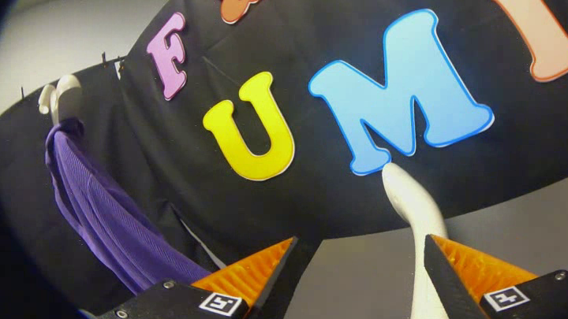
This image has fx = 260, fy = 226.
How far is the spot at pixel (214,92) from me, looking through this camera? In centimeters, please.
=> 78.9 cm
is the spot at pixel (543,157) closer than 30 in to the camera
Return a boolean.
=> true
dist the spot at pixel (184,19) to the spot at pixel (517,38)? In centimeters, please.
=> 104.1 cm
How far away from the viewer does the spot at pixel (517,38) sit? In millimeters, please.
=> 289 mm
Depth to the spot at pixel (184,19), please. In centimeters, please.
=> 79.5 cm
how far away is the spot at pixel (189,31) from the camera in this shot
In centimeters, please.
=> 79.6 cm
